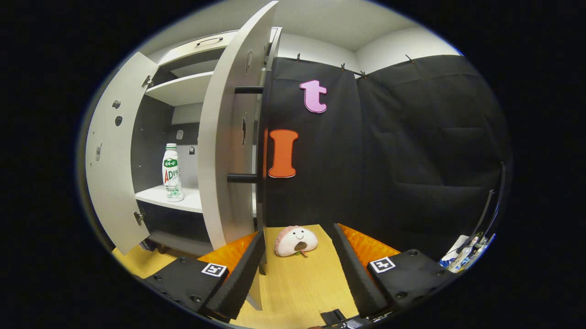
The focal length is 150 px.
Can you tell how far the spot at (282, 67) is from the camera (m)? about 0.830m
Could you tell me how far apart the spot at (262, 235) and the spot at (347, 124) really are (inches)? about 40.4in
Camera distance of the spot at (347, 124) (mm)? about 965mm
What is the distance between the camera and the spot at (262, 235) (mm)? about 142mm
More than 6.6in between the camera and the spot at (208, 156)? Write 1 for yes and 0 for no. 0
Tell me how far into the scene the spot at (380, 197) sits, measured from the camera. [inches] about 33.5in
